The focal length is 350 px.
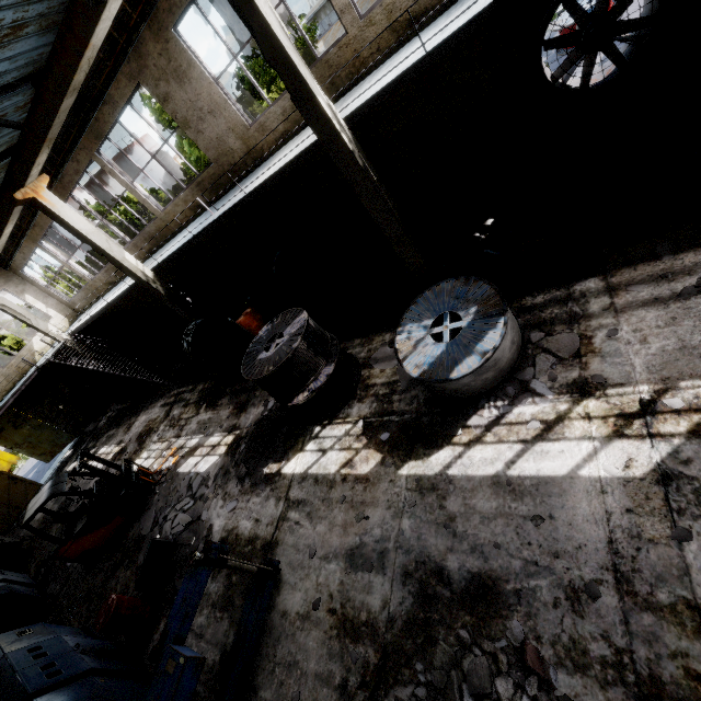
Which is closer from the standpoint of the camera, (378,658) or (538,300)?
(378,658)

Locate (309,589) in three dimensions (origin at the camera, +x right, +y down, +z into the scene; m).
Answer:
(-0.69, 4.01, 5.88)

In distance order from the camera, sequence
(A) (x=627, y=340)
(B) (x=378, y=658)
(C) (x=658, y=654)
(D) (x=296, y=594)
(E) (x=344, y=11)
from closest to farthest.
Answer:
1. (C) (x=658, y=654)
2. (B) (x=378, y=658)
3. (A) (x=627, y=340)
4. (D) (x=296, y=594)
5. (E) (x=344, y=11)

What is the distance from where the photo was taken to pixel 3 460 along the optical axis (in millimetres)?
27984

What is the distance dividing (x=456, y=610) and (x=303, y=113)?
851 centimetres

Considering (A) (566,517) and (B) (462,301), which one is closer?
(A) (566,517)

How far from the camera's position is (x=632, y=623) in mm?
3521

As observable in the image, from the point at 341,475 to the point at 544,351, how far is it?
14.3 feet

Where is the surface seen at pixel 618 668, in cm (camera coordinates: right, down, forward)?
(260, 309, 341)

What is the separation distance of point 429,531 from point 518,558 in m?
1.26

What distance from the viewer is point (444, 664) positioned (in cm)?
422

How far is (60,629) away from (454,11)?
1614cm

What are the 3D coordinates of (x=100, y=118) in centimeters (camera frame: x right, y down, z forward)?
(-797, -737, 1116)

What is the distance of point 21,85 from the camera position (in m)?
9.68

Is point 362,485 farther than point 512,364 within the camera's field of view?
Yes

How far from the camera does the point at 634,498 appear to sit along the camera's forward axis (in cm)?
408

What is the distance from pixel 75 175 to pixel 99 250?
428 cm

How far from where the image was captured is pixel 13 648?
730 centimetres

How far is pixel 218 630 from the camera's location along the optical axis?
6.50 metres

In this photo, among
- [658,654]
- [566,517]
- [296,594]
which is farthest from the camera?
[296,594]

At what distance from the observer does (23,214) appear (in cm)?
1552

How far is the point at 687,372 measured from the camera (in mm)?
4504

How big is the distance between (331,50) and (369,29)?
3.33ft
